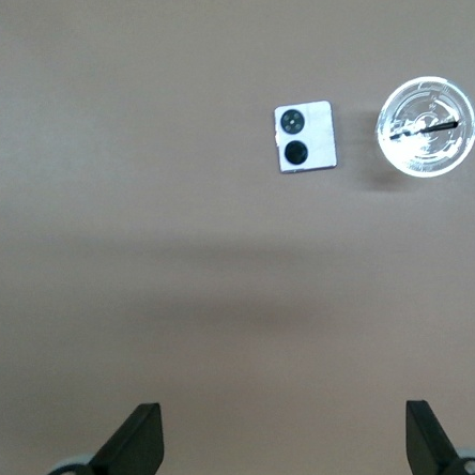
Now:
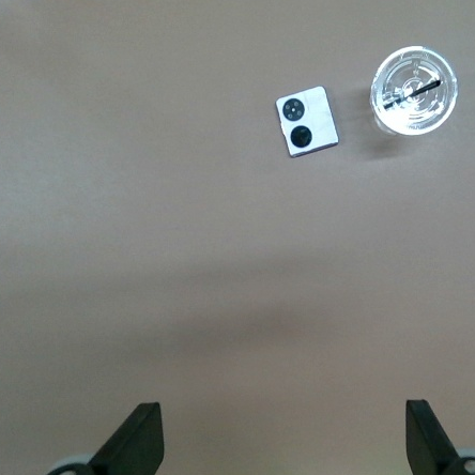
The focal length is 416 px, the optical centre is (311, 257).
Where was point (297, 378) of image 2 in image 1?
[250, 414]
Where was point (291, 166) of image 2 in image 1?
[280, 182]
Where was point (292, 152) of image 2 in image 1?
[284, 168]
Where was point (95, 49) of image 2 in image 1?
[84, 17]
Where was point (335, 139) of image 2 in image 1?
[333, 162]
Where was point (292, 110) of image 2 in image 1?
[291, 122]
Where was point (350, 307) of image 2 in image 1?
[320, 347]
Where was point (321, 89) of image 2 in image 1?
[326, 104]
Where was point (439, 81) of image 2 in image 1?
[457, 122]
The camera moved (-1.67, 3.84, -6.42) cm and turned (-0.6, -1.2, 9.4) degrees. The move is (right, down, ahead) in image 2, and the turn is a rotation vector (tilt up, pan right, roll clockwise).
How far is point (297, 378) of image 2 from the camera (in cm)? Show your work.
Match in image 1: (250, 414)
Lens distortion: small
Without the rotation = (250, 414) rotated by (0.6, 1.2, -9.4) degrees = (285, 416)
Parallax in y = 416 - 378 = 38 px
Pixels from centre = 416 - 257 = 159 px
Depth = (focal length × move down - pixels from centre × move ahead) / parallax = (416 × 3.84 - 159 × (-6.42)) / 38 = (1597.44 - (-1020.78)) / 38 = 2618.22 / 38 = 68.9 cm
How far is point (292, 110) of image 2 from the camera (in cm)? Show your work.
Match in image 1: (291, 122)
Lens distortion: small
Without the rotation = (291, 122) rotated by (0.6, 1.2, -9.4) degrees = (277, 122)
Parallax in x = 277 - 292 = -15 px
Pixels from centre = 277 - 311 = -34 px
Depth = (focal length × move right - pixels from centre × move ahead) / parallax = (416 × (-1.67) - (-34) × (-6.42)) / (-15) = (-694.72 - 218.28) / (-15) = -913 / (-15) = 60.9 cm
